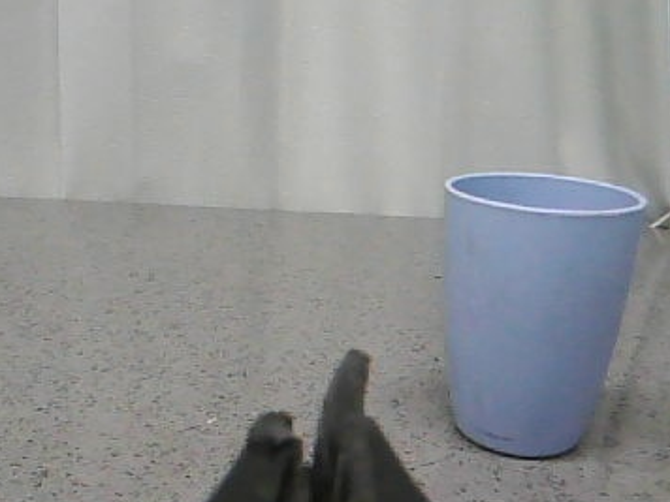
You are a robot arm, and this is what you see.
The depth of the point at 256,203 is 80.1 cm.
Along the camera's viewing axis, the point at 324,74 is 77.0 cm out.
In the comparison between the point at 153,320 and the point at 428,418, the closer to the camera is the point at 428,418.
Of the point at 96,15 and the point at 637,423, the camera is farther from the point at 96,15.
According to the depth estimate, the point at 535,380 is 36.0 cm from the camera.
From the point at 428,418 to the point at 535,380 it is 6.7 cm.
